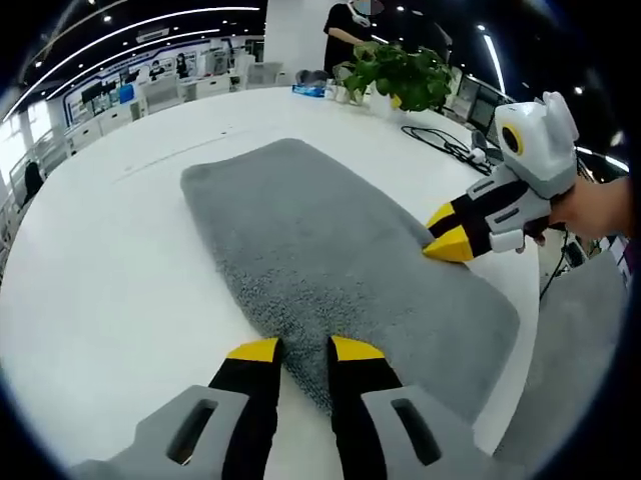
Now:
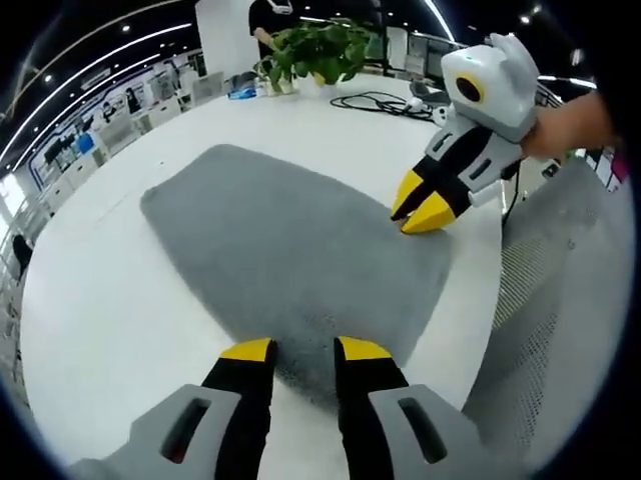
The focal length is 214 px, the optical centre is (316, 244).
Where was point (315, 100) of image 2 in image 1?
[384, 120]
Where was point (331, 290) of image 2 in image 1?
[448, 338]
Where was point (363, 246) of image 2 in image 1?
[466, 298]
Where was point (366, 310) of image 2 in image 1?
[469, 358]
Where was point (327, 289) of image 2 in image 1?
[445, 336]
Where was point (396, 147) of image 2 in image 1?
hidden
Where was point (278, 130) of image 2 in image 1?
[359, 142]
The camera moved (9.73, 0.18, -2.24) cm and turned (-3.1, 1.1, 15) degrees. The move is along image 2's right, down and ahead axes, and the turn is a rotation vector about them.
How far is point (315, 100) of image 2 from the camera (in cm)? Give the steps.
In image 1: (384, 120)
Lens distortion: too large to triangulate
Estimated depth ≈ 55.8 cm
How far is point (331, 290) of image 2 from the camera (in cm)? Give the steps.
In image 1: (448, 338)
Lens distortion: too large to triangulate
Estimated depth ≈ 15.0 cm
